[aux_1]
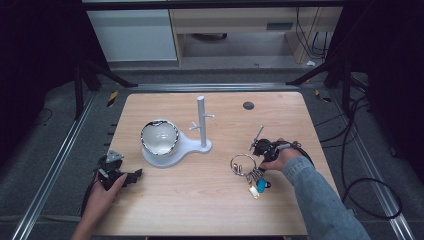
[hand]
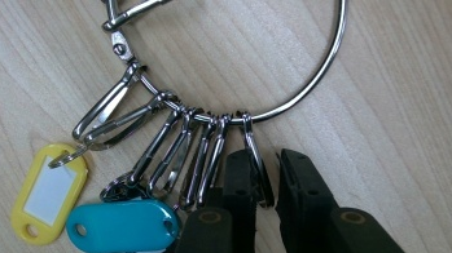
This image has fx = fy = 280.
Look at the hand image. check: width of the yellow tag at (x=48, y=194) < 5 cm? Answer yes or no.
yes
